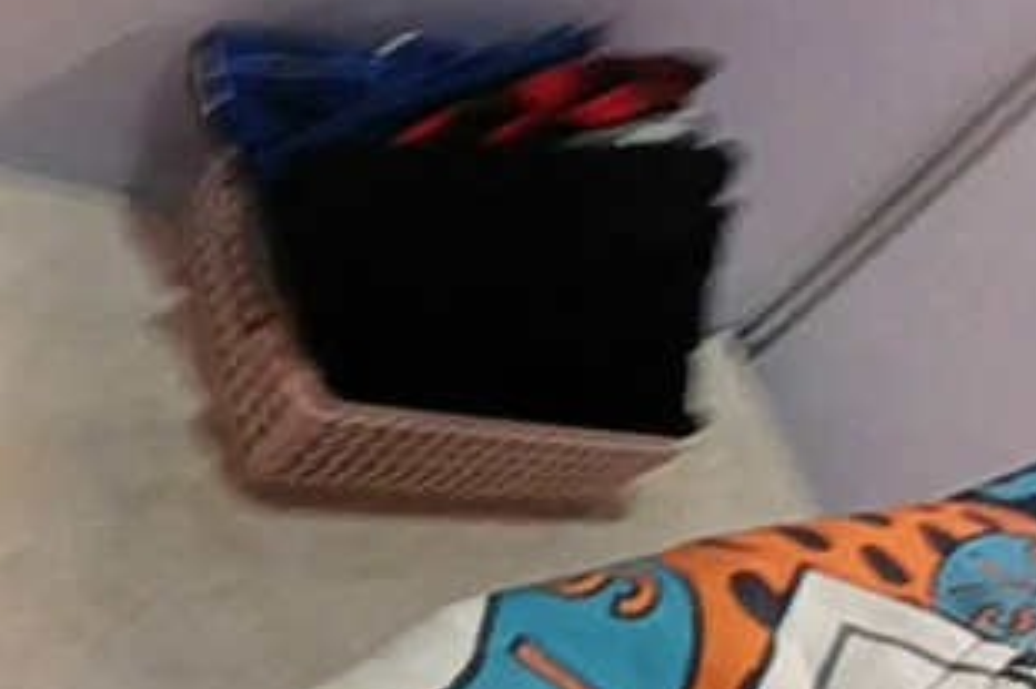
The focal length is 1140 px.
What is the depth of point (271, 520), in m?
0.57
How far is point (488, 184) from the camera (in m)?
0.57
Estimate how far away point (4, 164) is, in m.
0.62
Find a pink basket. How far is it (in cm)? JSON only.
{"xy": [301, 441], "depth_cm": 54.8}
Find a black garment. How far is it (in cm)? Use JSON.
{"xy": [524, 281], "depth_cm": 60.2}
